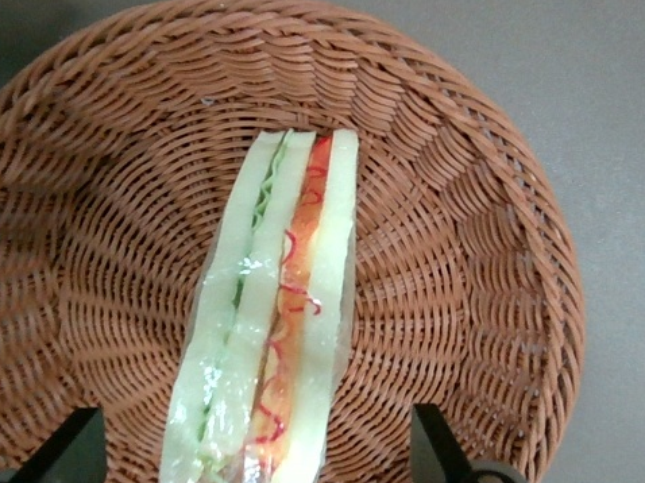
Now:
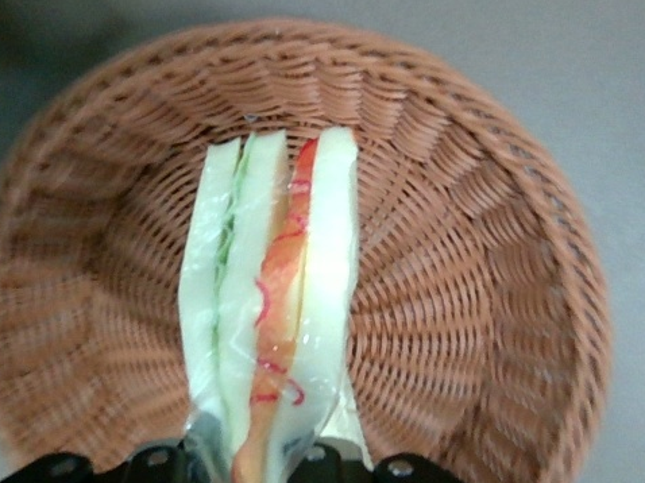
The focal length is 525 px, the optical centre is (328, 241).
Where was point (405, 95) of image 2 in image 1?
[358, 64]
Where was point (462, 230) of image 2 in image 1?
[428, 204]
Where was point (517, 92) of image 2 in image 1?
[478, 60]
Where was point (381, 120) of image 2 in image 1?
[338, 94]
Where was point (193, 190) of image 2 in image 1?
[155, 178]
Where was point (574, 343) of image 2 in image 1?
[547, 312]
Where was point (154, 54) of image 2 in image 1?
[100, 36]
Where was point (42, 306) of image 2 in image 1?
[6, 305]
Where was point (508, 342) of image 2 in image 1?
[483, 316]
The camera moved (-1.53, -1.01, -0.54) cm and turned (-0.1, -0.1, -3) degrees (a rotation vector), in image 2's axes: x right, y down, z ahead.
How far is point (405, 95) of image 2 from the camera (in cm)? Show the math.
In image 1: (358, 64)
Lens distortion: small
Corrected for the turn = (358, 64) rotated by (0.1, 0.1, 3) degrees = (368, 65)
Parallax in x = 368 - 405 = -37 px
Pixels from centre = 368 - 328 = 40 px
Depth = (focal length * move right - pixels from centre * move ahead) / parallax = (525 * (-1.53) - 40 * (-0.54)) / (-37) = (-803.25 - (-21.6)) / (-37) = -781.65 / (-37) = 21.1 cm
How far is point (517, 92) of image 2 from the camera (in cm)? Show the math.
In image 1: (478, 60)
Lens distortion: small
Corrected for the turn = (478, 60) rotated by (0.1, 0.1, 3) degrees = (488, 67)
Parallax in x = 488 - 517 = -29 px
Pixels from centre = 488 - 328 = 160 px
Depth = (focal length * move right - pixels from centre * move ahead) / parallax = (525 * (-1.53) - 160 * (-0.54)) / (-29) = (-803.25 - (-86.4)) / (-29) = -716.85 / (-29) = 24.7 cm
